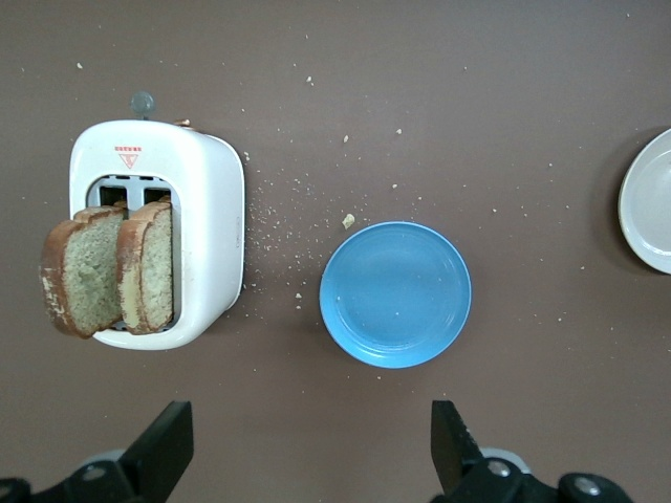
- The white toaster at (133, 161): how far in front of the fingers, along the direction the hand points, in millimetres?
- It's 213 millimetres.
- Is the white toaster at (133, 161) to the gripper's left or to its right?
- I'd say left.
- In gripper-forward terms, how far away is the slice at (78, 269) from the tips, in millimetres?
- Approximately 167 millimetres.
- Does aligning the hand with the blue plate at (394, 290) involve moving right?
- yes
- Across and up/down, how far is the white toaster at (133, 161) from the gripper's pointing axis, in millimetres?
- To center the white toaster at (133, 161) on the tool axis, the gripper moves 176 millimetres to the left and 129 millimetres up.
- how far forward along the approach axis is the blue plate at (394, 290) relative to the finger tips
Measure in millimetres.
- 383 millimetres in the pointing direction.
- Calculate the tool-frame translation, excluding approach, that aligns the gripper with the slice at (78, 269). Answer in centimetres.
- In gripper coordinates, pointing the fingers straight at the slice at (78, 269) calls for a shift of 20.2 centimetres to the left and 3.7 centimetres up.
